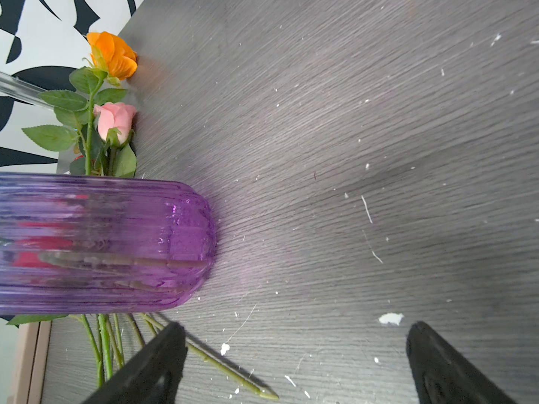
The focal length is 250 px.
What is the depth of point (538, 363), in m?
0.100
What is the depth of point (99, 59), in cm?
37.3
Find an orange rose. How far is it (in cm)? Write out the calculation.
Location: (113, 55)
Edges: (96, 68), (124, 40)
Apparent size = √((124 − 96)² + (68 − 40)²) = 40 px
Real size ≈ 5.9 cm
Depth = focal length × real size ÷ apparent size = 250 × 5.9 ÷ 40 = 36.9 cm
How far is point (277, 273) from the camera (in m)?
0.181
